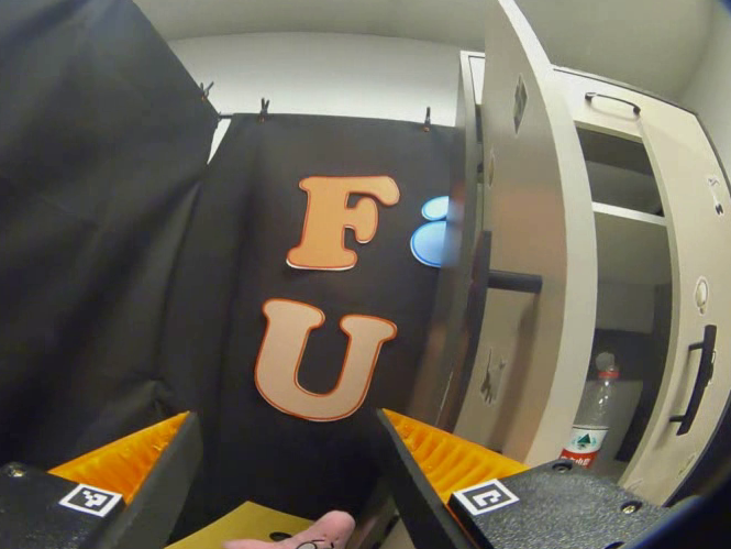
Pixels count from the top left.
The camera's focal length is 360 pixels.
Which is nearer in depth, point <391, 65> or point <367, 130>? Point <367, 130>
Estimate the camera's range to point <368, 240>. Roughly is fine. 87 centimetres
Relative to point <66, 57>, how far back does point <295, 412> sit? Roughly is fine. 45 centimetres
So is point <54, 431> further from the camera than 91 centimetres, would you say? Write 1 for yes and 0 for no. 0
